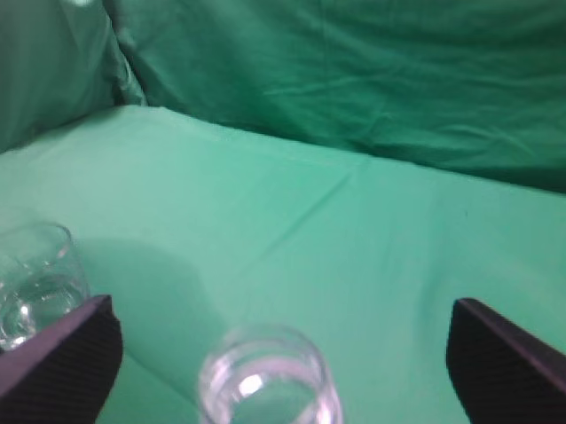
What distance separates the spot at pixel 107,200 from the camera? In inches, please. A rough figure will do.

Roughly 22in.

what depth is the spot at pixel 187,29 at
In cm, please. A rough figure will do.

It's about 68cm away.

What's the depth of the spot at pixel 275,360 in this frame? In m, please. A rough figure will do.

Looks like 0.31m.

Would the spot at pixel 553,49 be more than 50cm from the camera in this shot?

No.

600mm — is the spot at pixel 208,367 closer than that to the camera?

Yes.

